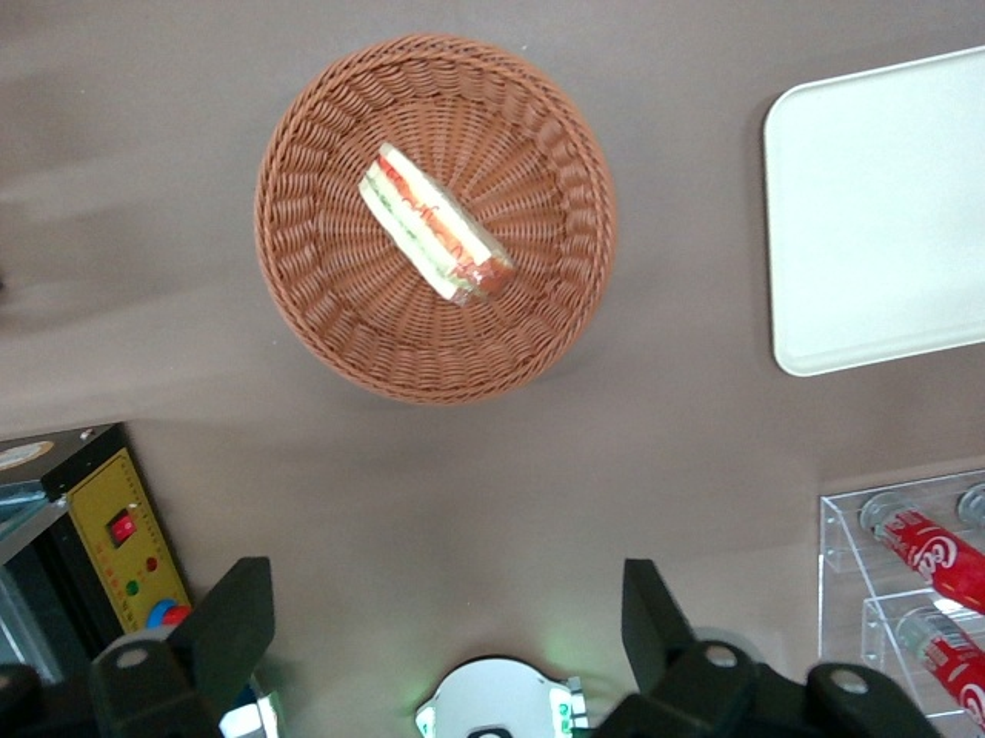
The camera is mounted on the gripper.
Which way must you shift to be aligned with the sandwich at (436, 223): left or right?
left
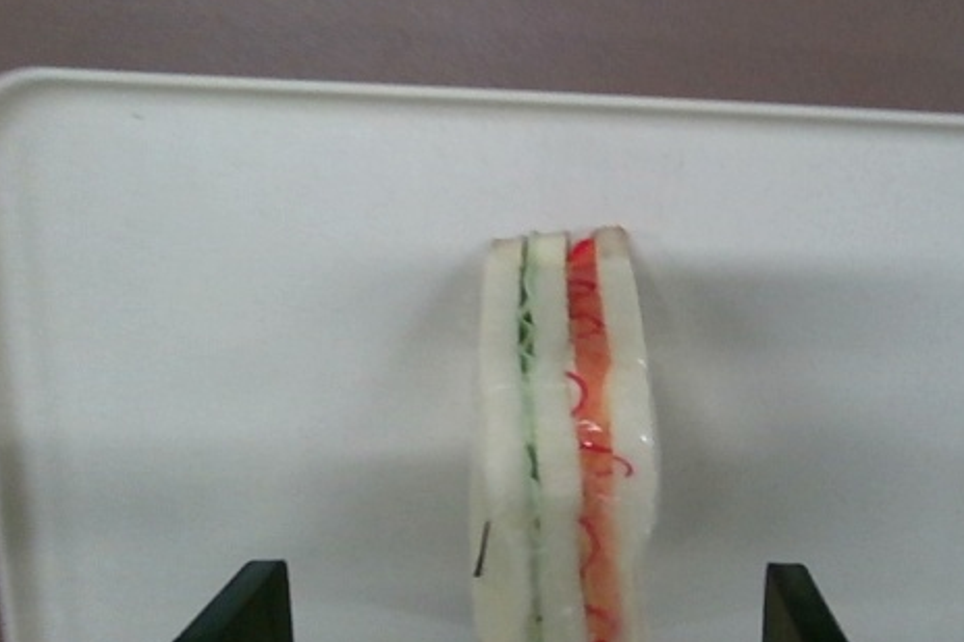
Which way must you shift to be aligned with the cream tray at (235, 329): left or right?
left
